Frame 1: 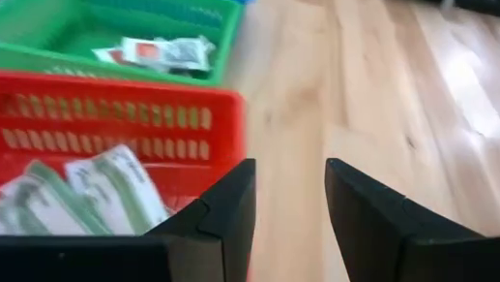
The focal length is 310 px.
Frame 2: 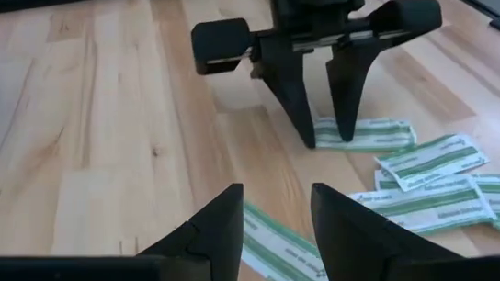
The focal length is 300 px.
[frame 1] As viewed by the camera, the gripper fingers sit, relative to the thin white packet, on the right.
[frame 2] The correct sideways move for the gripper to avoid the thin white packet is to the left.
